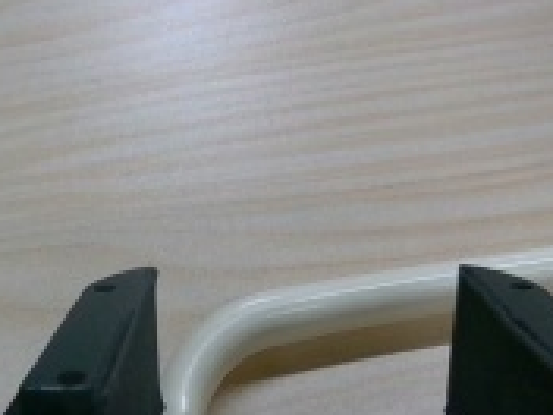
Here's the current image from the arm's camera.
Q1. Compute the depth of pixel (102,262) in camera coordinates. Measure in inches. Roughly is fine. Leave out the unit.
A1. 6

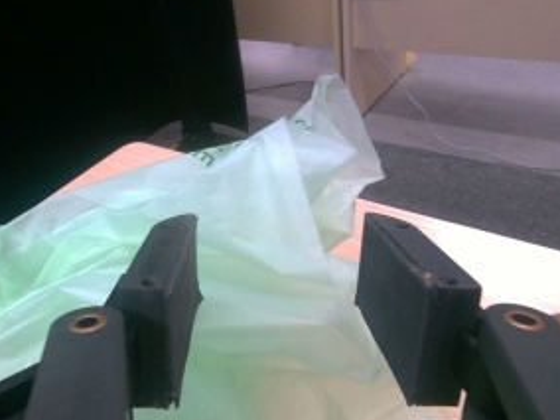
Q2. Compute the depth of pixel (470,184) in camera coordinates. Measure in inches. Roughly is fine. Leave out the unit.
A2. 57

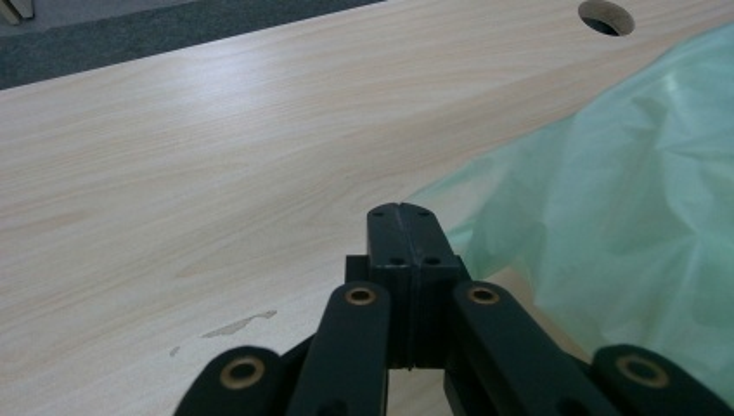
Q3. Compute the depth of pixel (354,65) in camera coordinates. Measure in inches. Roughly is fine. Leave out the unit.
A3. 11

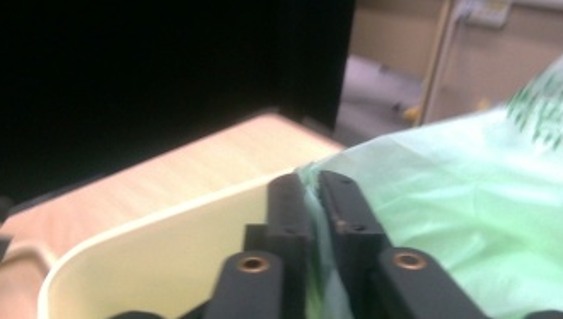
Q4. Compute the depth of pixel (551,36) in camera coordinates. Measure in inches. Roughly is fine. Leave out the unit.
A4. 48

